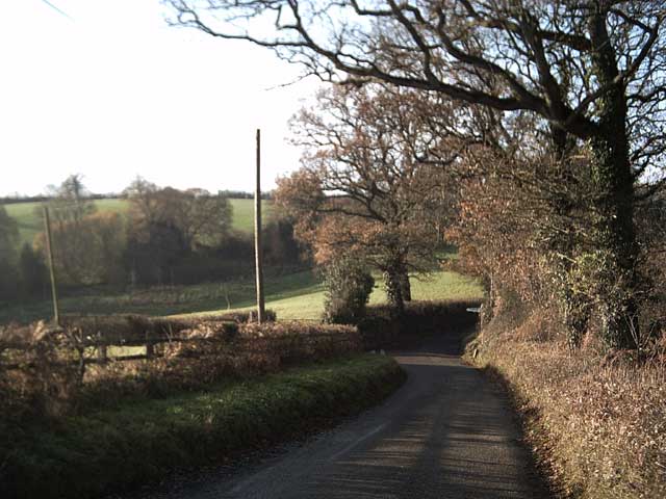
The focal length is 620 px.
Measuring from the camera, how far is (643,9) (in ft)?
42.9

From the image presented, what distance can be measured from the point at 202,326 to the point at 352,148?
2704cm

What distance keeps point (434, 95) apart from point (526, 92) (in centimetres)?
857

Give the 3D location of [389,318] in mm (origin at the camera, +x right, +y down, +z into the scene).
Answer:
(4030, 4917, 44062)

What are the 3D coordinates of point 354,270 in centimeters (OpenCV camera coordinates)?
(132, 132, 3847)

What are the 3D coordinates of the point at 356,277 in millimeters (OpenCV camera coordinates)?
(1458, 1718, 38625)

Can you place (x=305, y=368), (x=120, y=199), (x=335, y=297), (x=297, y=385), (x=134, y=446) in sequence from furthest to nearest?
1. (x=120, y=199)
2. (x=335, y=297)
3. (x=305, y=368)
4. (x=297, y=385)
5. (x=134, y=446)

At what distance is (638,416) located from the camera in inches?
286

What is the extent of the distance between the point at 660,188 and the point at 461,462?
8.76 metres

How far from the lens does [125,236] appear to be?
32656mm

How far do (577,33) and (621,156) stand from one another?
314 centimetres

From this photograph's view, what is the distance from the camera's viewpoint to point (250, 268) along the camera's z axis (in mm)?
59562

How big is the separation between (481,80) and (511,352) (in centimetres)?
948

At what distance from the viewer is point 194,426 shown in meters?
9.76

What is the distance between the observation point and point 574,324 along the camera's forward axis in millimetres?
16922

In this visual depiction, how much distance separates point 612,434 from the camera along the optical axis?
23.7 ft

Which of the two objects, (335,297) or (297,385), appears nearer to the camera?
(297,385)

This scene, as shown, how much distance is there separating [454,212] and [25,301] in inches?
897

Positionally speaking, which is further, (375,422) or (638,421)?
(375,422)

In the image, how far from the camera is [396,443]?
35.1ft

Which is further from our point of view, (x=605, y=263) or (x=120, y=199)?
(x=120, y=199)

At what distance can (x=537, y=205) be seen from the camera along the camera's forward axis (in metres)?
16.1

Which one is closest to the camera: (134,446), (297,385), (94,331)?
(134,446)
